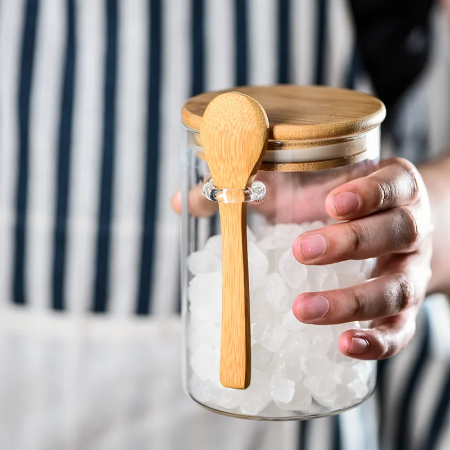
In this image, the depth of the wooden spoon is roughly 14.4 inches.
Taking its longest dimension, the wooden spoon measures about 4.6 inches.
The physical length of the wooden lid comes to roughly 3.4 inches.
